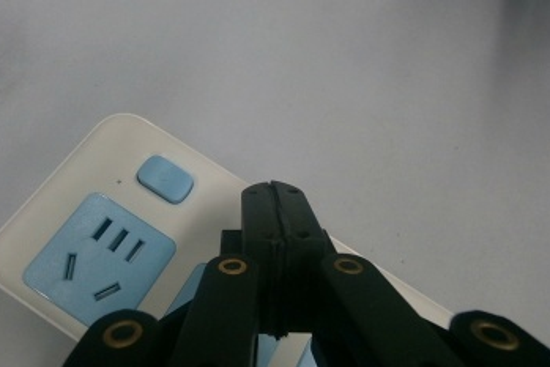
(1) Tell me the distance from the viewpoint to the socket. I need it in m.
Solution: about 0.108 m
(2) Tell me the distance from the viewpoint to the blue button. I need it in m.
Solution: about 0.119 m
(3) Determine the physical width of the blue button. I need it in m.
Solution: about 0.012 m
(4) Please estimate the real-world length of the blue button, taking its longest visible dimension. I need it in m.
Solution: about 0.019 m
